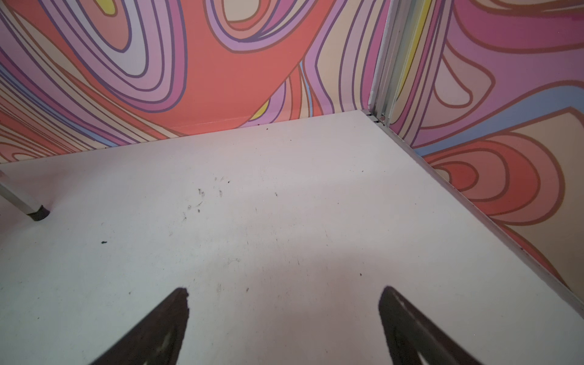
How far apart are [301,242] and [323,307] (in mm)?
59

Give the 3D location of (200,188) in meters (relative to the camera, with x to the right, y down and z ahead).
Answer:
(-0.109, 0.009, 0.279)

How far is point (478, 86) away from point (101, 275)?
474 mm

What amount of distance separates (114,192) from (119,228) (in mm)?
73

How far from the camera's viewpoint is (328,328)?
156 millimetres

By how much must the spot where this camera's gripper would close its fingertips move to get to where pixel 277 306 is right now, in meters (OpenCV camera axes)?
(-0.001, 0.047, 0.076)

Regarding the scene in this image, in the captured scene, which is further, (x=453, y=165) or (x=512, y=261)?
(x=453, y=165)

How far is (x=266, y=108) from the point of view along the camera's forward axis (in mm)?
417

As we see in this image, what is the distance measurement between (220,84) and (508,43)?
1.282 feet

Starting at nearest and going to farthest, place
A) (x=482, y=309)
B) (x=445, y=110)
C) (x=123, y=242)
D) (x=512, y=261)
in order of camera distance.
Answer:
(x=482, y=309) < (x=512, y=261) < (x=123, y=242) < (x=445, y=110)

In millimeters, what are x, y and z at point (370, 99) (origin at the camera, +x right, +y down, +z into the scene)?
(194, -168, 439)

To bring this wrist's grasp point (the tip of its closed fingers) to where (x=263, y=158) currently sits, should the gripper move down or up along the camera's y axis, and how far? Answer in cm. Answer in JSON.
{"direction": "up", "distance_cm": 8.5}

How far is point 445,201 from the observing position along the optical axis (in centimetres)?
23.4

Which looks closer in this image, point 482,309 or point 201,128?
point 482,309

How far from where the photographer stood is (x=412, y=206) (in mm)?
232

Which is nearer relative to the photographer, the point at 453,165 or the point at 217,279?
the point at 217,279

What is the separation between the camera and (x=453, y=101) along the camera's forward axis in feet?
0.954

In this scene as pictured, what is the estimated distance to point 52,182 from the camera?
31.1cm

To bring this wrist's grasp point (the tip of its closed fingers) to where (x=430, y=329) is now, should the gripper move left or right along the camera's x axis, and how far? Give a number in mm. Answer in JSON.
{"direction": "right", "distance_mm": 50}

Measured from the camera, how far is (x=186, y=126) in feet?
1.348

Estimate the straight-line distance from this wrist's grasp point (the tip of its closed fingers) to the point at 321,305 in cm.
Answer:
9.3

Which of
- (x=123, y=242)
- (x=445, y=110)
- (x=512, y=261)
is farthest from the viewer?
(x=445, y=110)

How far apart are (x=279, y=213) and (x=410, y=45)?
358mm

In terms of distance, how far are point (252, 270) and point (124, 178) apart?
25.0 cm

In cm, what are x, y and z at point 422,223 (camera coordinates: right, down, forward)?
(15.2, 4.1, 21.6)

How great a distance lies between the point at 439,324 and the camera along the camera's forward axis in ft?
0.503

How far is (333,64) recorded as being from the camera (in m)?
0.388
